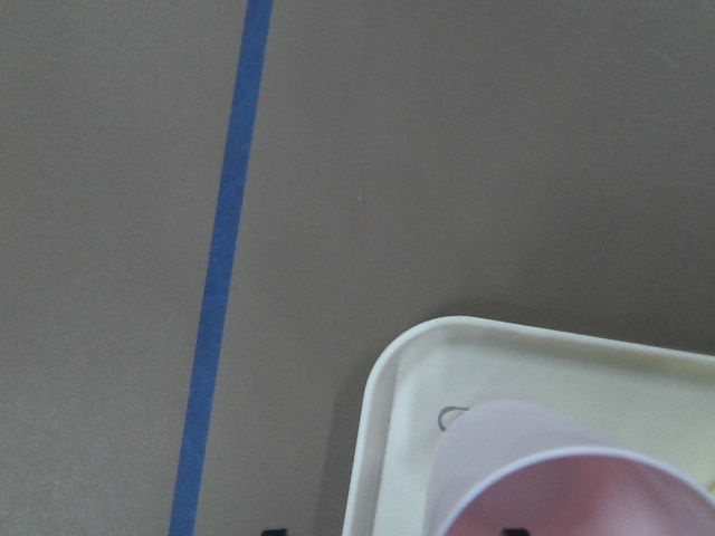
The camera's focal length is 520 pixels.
what is distance between the surface at 191,22 and the surface at 609,429
0.225m
Distance between the surface at 399,159 and the surface at 676,194 please
0.105m
Give the depth of the surface at 676,194 relative to the camera.
0.195m
